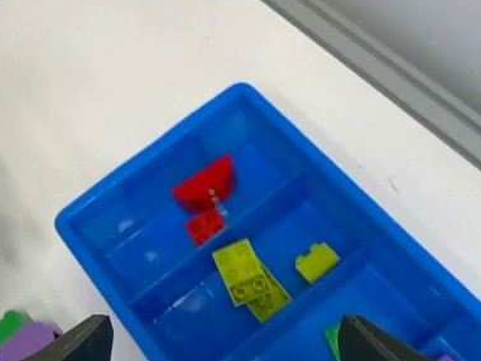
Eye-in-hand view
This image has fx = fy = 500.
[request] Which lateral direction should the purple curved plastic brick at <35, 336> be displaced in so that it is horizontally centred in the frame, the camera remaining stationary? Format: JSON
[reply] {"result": "right"}
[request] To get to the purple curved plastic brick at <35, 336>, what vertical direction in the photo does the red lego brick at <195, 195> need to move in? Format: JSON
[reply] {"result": "down"}
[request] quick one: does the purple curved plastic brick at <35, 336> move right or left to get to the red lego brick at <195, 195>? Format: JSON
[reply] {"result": "right"}
